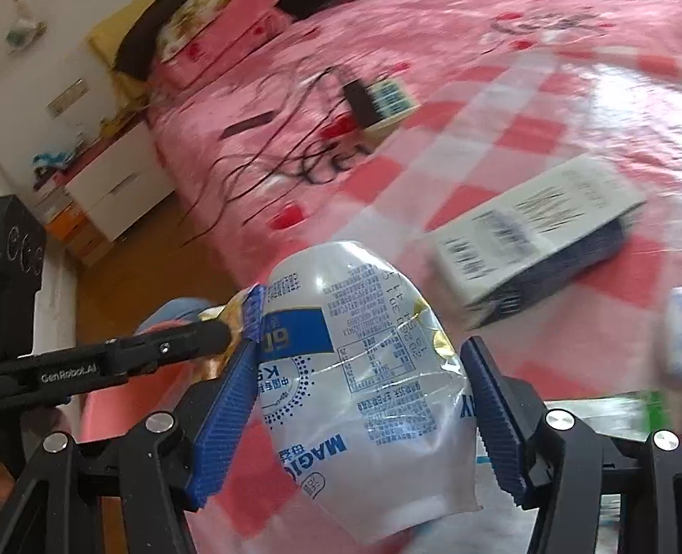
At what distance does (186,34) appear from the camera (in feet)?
4.10

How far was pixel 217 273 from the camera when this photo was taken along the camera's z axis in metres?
1.30

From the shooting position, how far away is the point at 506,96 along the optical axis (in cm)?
34.0

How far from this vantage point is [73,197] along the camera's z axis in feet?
4.87

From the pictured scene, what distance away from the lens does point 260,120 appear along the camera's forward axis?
0.82 meters

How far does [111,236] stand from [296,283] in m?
1.97

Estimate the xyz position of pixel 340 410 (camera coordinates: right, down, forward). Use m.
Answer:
(0.000, 0.035, 0.096)

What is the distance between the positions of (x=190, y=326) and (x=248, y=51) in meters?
1.62

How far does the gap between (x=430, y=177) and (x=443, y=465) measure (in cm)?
25.4

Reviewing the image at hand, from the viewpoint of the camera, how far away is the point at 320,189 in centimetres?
51.6

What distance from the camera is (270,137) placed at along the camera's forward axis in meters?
0.73

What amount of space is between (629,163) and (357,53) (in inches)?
34.81

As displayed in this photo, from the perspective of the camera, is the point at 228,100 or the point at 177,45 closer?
the point at 228,100

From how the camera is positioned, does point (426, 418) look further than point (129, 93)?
No

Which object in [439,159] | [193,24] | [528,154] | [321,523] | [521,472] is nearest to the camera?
[521,472]

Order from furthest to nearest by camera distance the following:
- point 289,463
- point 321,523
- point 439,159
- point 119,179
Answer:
1. point 119,179
2. point 439,159
3. point 321,523
4. point 289,463

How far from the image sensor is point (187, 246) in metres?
1.49

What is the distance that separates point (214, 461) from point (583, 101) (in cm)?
40.2

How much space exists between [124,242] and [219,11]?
3.975ft

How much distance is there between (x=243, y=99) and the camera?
1017mm

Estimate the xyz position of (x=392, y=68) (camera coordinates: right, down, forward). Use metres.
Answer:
(0.109, -0.458, 0.757)

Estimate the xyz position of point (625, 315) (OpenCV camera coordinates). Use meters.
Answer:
(0.153, 0.024, 0.167)
